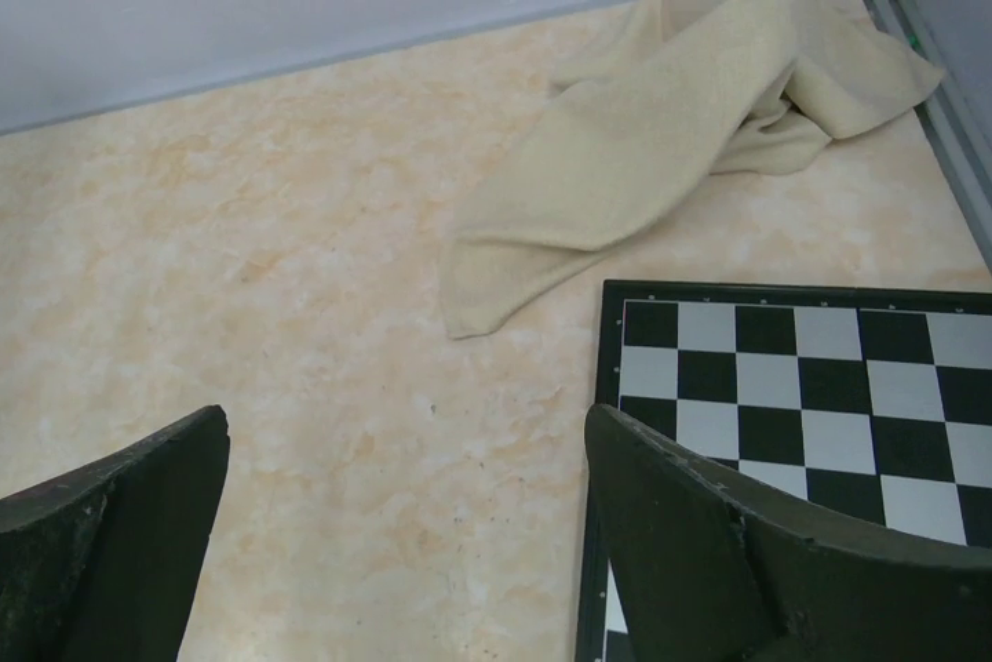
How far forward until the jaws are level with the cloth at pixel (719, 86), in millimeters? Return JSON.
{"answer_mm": 279}

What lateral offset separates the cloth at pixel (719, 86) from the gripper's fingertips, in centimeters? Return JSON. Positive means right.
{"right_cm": 19.3}

